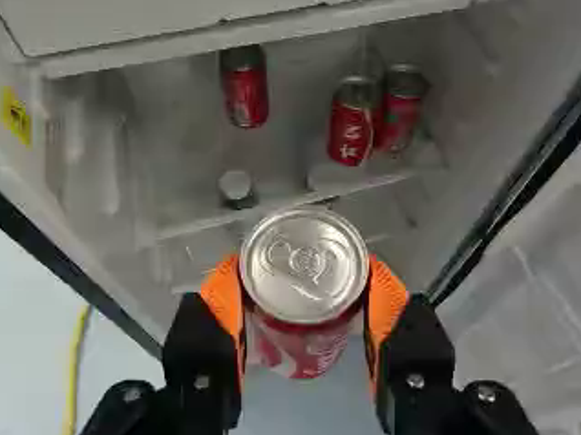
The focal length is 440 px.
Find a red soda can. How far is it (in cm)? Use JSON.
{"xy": [351, 114], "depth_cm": 49.1}
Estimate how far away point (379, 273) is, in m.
0.180
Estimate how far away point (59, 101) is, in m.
0.353
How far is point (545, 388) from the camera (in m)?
0.397
